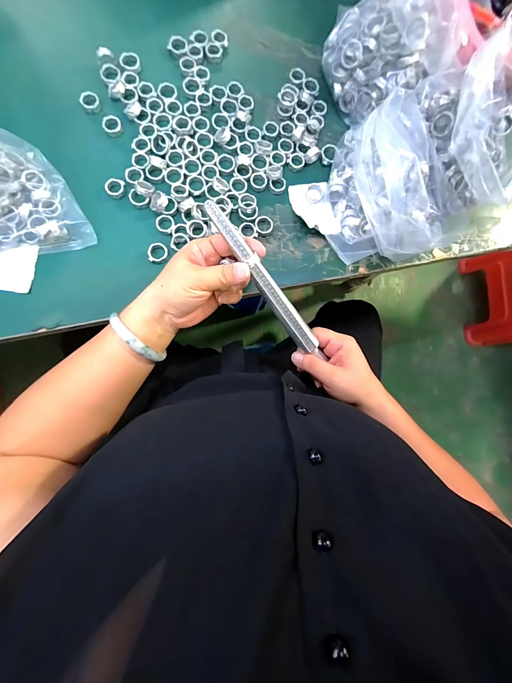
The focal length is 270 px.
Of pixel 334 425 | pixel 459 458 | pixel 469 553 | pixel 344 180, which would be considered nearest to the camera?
pixel 469 553

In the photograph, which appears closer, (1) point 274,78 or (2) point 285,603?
(2) point 285,603

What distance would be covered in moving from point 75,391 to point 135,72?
1.260 feet

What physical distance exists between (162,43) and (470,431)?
4.875 ft

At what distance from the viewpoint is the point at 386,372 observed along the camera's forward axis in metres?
1.134

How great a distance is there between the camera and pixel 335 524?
162 mm

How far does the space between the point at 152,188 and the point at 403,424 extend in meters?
0.394

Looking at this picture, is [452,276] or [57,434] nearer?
[57,434]

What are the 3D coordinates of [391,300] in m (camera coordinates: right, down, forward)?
(0.557, -0.169, 1.117)

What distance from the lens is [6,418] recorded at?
9.68 inches

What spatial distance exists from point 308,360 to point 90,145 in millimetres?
360

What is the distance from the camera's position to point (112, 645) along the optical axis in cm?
11.4

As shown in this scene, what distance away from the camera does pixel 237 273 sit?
25.0 centimetres

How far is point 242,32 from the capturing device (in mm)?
365

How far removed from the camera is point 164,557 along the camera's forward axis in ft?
0.444

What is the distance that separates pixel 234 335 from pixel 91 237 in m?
0.726

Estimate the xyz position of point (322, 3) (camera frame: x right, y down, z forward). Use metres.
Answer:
(0.093, -0.473, 0.381)

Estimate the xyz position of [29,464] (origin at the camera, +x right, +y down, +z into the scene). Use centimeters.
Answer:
(-18.4, 9.9, 22.1)

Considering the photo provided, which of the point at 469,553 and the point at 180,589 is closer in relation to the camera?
the point at 180,589

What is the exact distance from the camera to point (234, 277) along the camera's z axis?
9.91 inches

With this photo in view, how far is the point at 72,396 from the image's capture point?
0.819 ft

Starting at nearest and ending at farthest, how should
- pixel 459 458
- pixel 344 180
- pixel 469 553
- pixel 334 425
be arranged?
pixel 469 553
pixel 334 425
pixel 344 180
pixel 459 458

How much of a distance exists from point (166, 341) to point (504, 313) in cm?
125.6
